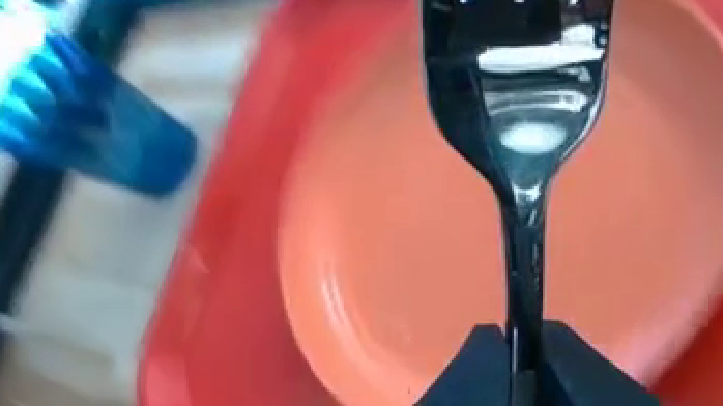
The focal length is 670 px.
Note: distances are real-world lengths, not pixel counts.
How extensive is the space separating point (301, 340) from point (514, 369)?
0.27 m

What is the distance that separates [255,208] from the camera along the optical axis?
476 millimetres

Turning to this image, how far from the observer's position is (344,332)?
0.36 metres

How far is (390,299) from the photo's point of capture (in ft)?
1.20

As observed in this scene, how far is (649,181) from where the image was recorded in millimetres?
300

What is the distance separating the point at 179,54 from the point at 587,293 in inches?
17.87

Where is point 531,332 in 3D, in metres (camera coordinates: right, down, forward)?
(0.025, 0.019, 0.095)

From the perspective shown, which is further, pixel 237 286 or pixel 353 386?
pixel 237 286

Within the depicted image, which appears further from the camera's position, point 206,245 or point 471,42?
point 206,245

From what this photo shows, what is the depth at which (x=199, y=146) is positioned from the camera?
55.0cm

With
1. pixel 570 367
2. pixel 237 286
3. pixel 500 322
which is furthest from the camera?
pixel 237 286

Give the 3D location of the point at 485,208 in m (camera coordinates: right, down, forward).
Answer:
(0.067, 0.003, 0.353)

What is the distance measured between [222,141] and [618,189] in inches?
11.40

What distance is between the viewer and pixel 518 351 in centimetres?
9.3

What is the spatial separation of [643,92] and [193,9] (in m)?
0.45

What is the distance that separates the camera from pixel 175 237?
1.721 ft

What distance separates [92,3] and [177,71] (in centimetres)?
17.5

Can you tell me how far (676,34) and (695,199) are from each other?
3.16 inches

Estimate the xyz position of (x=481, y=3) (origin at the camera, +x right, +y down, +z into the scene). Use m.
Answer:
(0.017, -0.027, 0.092)

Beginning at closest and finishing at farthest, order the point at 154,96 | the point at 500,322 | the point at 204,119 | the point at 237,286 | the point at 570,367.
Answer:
the point at 570,367 < the point at 500,322 < the point at 237,286 < the point at 204,119 < the point at 154,96

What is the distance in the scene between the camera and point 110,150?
1.661 feet

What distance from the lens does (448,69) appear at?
0.09 metres

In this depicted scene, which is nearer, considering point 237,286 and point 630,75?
point 630,75
